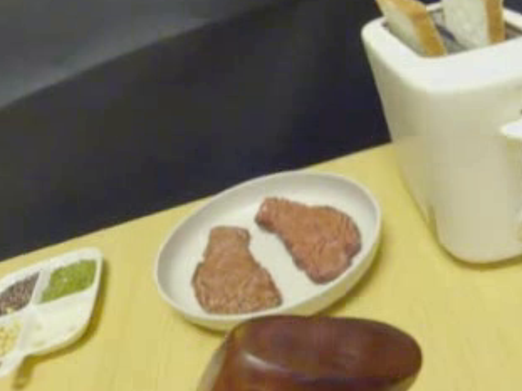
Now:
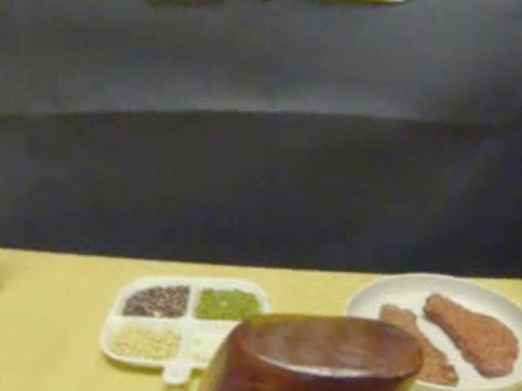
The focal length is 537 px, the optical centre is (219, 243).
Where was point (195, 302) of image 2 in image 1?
[42, 287]
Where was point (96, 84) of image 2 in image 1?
out of view
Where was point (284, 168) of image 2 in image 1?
[104, 124]
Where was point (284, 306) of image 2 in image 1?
[127, 262]
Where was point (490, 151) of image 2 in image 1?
[306, 27]
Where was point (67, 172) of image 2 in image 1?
out of view
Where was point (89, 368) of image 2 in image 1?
out of view
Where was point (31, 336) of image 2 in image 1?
out of view
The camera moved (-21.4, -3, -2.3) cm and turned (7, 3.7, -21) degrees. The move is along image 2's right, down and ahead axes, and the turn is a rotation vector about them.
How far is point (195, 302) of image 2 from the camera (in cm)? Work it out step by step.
Match in image 1: (42, 287)
Lens distortion: too large to triangulate
Estimated depth ≈ 55.8 cm
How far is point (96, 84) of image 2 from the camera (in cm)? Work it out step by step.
Match in image 1: out of view, so can't triangulate
Estimated depth ≈ 66.7 cm
